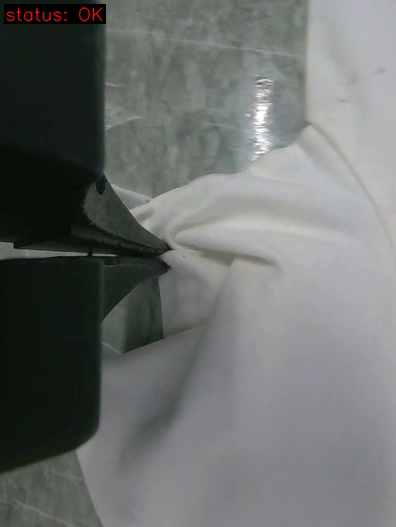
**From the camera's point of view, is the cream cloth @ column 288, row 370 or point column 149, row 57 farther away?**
Point column 149, row 57.

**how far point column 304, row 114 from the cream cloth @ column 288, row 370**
100 millimetres.

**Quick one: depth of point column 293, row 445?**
118 millimetres.

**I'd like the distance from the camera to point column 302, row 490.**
116 millimetres.

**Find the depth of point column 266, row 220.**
125 millimetres.

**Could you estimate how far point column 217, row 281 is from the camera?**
135 millimetres.

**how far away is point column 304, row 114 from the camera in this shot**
128 millimetres.

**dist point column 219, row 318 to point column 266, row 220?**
42 millimetres.

